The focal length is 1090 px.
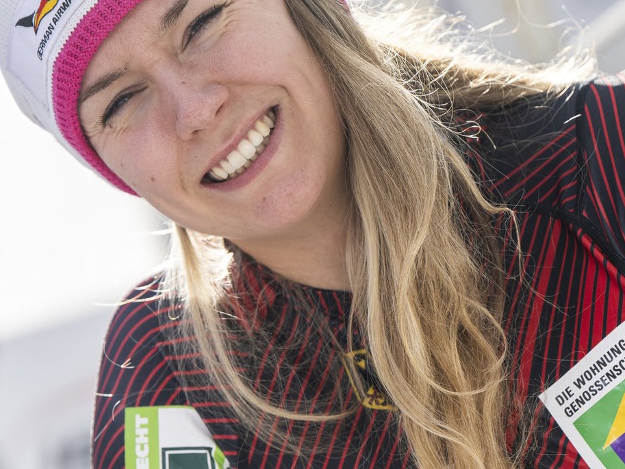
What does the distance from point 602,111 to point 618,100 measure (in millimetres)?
21

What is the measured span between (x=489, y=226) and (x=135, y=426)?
516 millimetres

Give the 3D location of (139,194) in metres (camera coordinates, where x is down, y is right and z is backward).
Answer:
(-0.05, -0.22, -1.37)

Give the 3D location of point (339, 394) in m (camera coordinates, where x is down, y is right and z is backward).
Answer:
(0.20, 0.03, -1.34)

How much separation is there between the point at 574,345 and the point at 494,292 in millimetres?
114

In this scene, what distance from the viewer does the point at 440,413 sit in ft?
4.11

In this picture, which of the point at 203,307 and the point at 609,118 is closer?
the point at 609,118

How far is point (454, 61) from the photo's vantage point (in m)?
1.44

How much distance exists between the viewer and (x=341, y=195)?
137 centimetres

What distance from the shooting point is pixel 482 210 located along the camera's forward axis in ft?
4.28

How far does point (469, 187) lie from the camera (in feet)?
4.26

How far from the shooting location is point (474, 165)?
4.45 ft

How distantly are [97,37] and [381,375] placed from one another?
0.52m

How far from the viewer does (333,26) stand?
133 cm

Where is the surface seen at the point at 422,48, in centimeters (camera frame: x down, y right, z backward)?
(-25, 15, -146)

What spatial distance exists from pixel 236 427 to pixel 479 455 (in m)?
0.33

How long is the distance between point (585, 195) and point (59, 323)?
3631 mm

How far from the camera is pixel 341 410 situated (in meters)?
1.34

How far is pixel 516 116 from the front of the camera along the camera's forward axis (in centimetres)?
135

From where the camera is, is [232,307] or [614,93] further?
[232,307]
